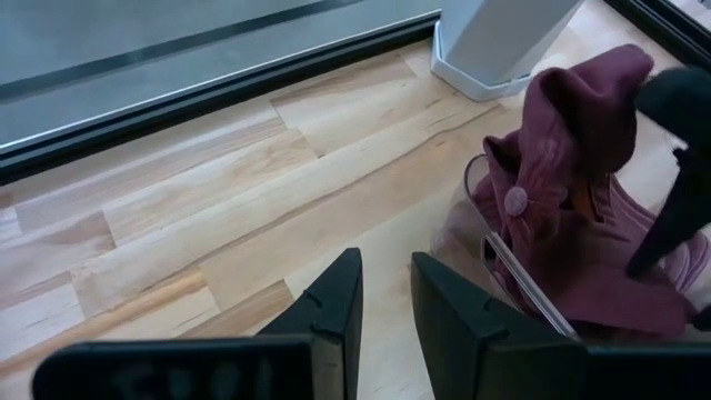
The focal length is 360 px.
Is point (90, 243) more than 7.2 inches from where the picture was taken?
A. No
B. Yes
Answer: B
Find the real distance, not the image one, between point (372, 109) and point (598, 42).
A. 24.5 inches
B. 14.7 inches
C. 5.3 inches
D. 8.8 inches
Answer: B
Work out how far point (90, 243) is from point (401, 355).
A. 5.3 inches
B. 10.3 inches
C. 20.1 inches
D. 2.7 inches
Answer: B
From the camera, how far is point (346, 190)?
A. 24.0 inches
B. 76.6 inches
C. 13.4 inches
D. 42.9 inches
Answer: C
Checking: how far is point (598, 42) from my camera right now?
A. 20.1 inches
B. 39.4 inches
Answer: A
